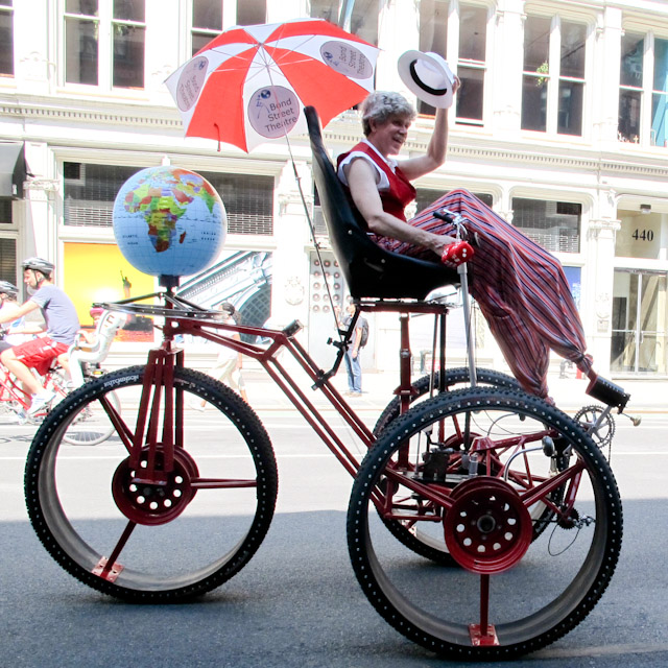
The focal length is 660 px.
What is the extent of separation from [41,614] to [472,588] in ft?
6.22

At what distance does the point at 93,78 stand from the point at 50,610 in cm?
1387

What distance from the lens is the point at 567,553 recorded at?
3.68 m

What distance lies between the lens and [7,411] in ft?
29.0

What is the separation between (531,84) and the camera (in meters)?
17.0

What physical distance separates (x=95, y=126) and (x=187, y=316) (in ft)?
42.3

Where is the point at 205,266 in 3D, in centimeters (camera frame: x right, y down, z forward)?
(-57, -30, 290)

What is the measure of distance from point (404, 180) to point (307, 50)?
0.89 metres

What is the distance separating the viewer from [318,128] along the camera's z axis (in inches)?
108

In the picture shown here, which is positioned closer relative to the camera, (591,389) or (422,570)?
(591,389)

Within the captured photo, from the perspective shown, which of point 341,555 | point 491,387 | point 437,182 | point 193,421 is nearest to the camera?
point 491,387

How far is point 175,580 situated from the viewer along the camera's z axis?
284 cm

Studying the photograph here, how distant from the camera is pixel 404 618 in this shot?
230cm

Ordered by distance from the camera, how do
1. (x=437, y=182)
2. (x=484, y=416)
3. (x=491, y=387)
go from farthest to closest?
(x=437, y=182) > (x=484, y=416) > (x=491, y=387)

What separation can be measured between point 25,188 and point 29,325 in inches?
268

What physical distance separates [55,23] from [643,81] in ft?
48.0

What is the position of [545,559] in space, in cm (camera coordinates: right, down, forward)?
(113, 121, 353)

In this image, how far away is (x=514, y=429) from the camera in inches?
137

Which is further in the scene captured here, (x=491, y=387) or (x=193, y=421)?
(x=193, y=421)

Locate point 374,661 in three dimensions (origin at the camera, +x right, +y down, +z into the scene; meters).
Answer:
(0.15, 1.19, 2.39)

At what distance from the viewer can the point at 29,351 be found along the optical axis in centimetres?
741

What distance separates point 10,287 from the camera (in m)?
8.35

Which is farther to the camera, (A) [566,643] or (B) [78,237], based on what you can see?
(B) [78,237]
